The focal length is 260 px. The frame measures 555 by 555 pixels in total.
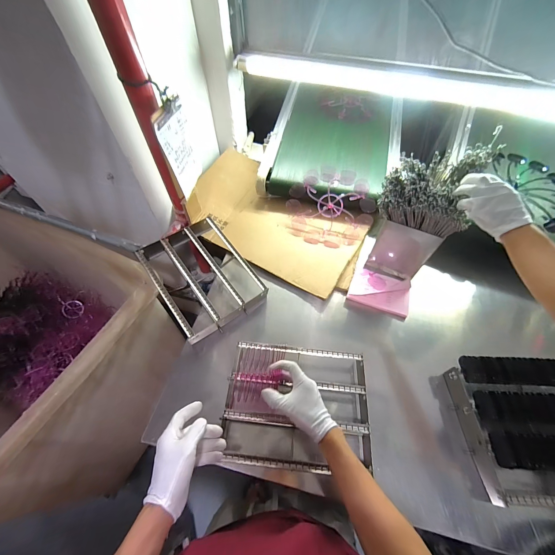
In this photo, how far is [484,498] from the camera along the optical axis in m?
0.516

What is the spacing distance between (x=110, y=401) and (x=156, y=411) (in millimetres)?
276

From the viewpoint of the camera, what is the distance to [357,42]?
131.4cm

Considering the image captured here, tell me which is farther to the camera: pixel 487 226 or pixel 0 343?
pixel 0 343

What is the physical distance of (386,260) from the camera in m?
0.821

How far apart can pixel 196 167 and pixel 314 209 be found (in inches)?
15.68

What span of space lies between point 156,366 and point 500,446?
96.8 centimetres

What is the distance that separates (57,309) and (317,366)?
1252 millimetres

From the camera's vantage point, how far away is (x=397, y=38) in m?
1.254

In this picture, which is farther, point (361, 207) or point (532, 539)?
point (361, 207)

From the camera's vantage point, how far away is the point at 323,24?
50.66 inches

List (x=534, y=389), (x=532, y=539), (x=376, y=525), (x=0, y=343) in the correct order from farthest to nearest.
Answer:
(x=0, y=343), (x=534, y=389), (x=532, y=539), (x=376, y=525)

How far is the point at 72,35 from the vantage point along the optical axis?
49.4 cm

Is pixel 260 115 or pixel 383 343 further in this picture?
pixel 260 115

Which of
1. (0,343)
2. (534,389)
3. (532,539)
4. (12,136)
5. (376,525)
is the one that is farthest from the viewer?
(0,343)

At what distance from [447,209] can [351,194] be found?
1.254 ft

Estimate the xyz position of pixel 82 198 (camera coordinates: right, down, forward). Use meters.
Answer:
(-0.693, -0.281, 0.924)

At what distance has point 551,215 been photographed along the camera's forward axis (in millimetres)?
784

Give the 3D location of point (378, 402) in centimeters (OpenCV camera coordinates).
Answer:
(37.7, 46.8, 97.4)

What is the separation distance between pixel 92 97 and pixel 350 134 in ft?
2.665

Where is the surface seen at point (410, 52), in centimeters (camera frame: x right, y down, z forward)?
(63.2, -107.2, 123.7)

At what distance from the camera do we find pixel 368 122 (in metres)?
1.018

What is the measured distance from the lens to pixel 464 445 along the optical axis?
56.9 cm
